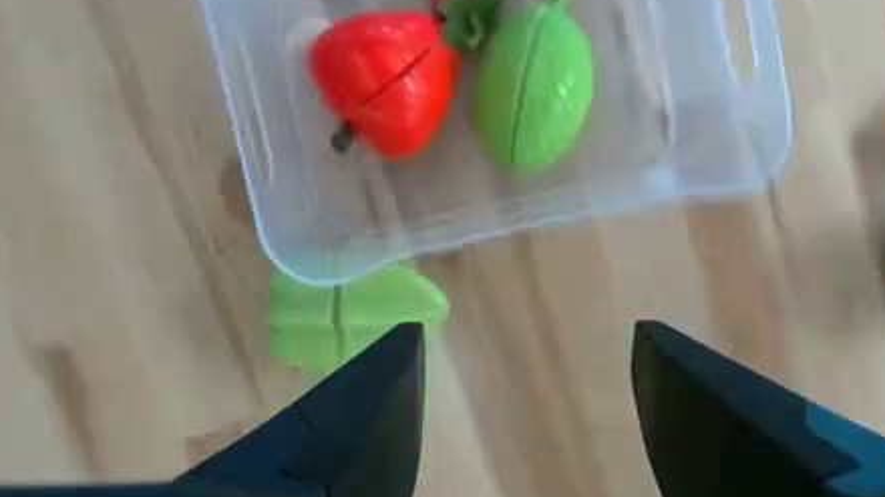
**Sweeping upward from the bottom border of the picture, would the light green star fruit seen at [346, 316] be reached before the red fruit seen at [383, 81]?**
yes

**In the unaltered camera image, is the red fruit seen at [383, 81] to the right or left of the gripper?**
left

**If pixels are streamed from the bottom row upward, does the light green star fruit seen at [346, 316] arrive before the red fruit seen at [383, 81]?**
yes

